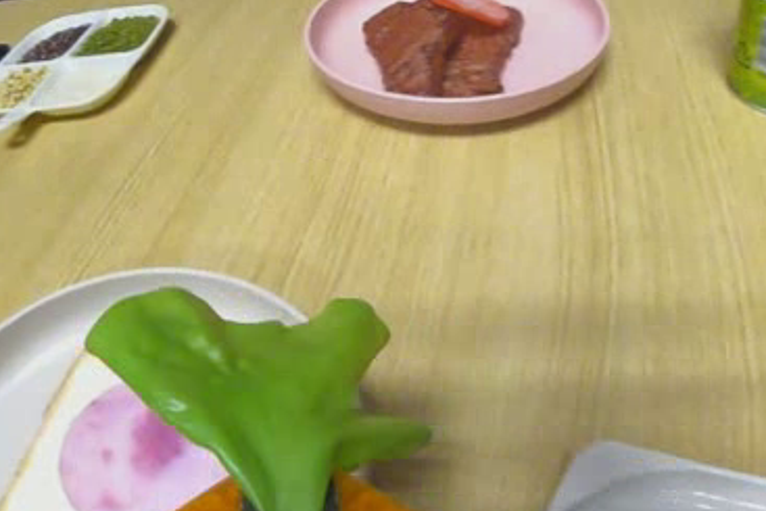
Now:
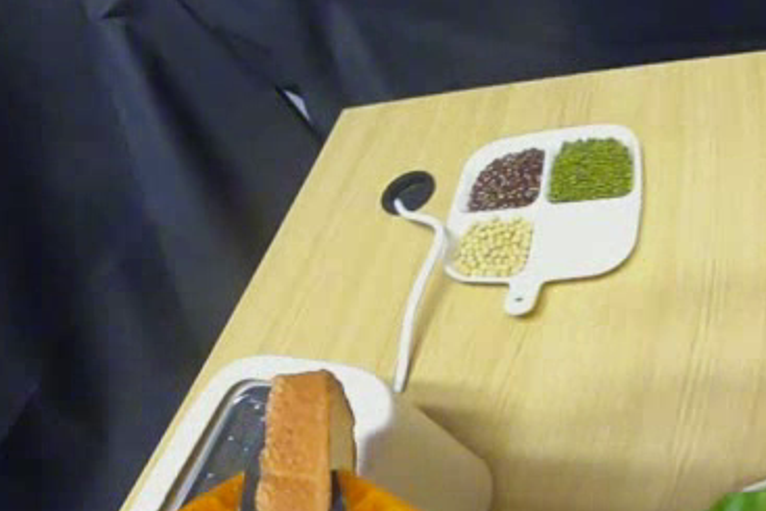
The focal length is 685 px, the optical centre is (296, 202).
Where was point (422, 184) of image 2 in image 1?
[0, 52]
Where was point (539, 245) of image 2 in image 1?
[44, 86]
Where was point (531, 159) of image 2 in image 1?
[80, 29]
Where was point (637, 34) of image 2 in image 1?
out of view
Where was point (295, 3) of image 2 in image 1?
out of view
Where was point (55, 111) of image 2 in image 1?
out of view
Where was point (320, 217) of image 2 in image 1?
out of view
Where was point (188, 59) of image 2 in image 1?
out of view
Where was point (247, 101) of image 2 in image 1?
out of view
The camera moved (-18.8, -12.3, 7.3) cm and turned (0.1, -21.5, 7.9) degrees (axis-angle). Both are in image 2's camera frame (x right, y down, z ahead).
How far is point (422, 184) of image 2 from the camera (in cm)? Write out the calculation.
Same point in image 1: (0, 52)
Lens distortion: too large to triangulate
Depth ≈ 62.5 cm
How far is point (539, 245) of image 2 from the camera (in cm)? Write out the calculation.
Same point in image 1: (44, 86)
Lens distortion: too large to triangulate
Depth ≈ 47.7 cm
